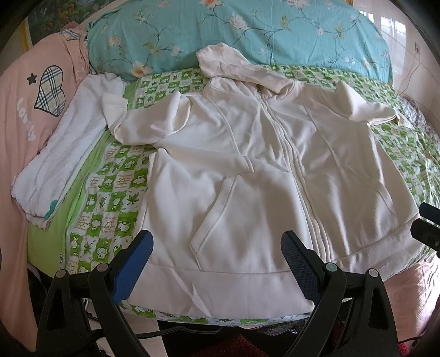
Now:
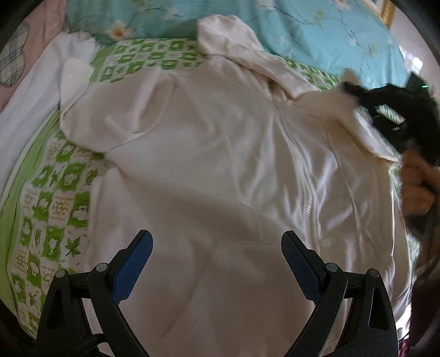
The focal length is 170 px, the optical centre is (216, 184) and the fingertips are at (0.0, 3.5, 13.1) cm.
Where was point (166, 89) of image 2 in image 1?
[186, 105]
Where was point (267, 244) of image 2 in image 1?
[258, 173]
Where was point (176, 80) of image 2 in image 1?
[192, 99]
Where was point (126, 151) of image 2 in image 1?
[168, 140]
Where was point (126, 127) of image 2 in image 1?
[165, 129]
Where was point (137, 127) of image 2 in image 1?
[173, 128]
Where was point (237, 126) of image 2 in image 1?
[235, 118]
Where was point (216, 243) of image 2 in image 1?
[225, 177]
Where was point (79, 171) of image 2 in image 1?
[136, 159]
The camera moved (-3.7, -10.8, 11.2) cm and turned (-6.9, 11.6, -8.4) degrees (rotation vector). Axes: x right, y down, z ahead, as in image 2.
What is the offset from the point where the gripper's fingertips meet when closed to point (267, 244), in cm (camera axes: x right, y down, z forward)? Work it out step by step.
Match in image 1: (258, 173)
Lens distortion: small
With the camera's turn undone = (258, 173) rotated by (6.9, -11.6, 8.4) degrees = (226, 157)
Parallax in y = 157 − 244 = -87 px
Pixels from centre = 157 − 184 = -27 px
Depth = (focal length × move down − pixels from centre × move ahead) ÷ parallax = (170 × (-10.8) − (-27) × 11.2) ÷ (-87) = (-1836 − (-302.4)) ÷ (-87) = -1533.6 ÷ (-87) = 17.6 cm
Right of the camera ≈ 5.7 cm
Down from the camera ≈ 6.7 cm
From the fingertips = (right, down, depth) − fingertips = (5.7, 6.7, 17.6) − (0.0, 3.5, 13.1) = (5.7, 3.2, 4.5) cm
Would closing now pinch that exact spot? no
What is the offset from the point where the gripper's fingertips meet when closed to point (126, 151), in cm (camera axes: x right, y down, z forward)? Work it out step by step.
Match in image 1: (168, 140)
Lens distortion: noticeable, but triangulation still works here
With the camera's turn undone = (168, 140) rotated by (6.9, -11.6, 8.4) degrees = (135, 102)
Parallax in y = 102 − 151 = -49 px
Pixels from centre = 102 − 184 = -82 px
Depth = (focal length × move down − pixels from centre × move ahead) ÷ parallax = (170 × (-10.8) − (-82) × 11.2) ÷ (-49) = (-1836 − (-918.4)) ÷ (-49) = -917.6 ÷ (-49) = 18.7 cm
Right of the camera ≈ -11.1 cm
Down from the camera ≈ -4.2 cm
From the fingertips = (right, down, depth) − fingertips = (-11.1, -4.2, 18.7) − (0.0, 3.5, 13.1) = (-11.1, -7.7, 5.6) cm
Would closing now pinch that exact spot? no
